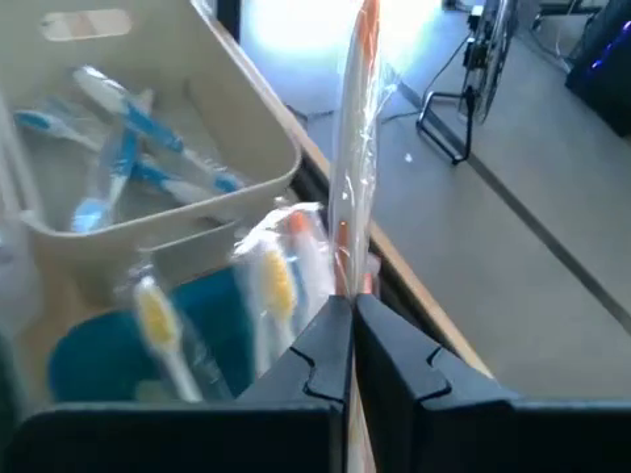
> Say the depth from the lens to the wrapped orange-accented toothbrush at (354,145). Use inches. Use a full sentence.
The distance from the camera to the wrapped orange-accented toothbrush at (354,145) is 4.9 inches.
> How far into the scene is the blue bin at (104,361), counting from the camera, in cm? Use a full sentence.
Relative to the camera, the blue bin at (104,361) sits at a depth of 17.8 centimetres.
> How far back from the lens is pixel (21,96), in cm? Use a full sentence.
The estimated depth of pixel (21,96) from the camera is 28.9 centimetres.
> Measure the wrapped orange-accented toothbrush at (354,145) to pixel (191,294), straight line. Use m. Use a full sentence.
The vector from the wrapped orange-accented toothbrush at (354,145) to pixel (191,294) has a length of 0.108 metres.
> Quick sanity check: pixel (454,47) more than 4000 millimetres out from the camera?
No.
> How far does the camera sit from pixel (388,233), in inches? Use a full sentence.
From the lens, pixel (388,233) is about 57.3 inches away.
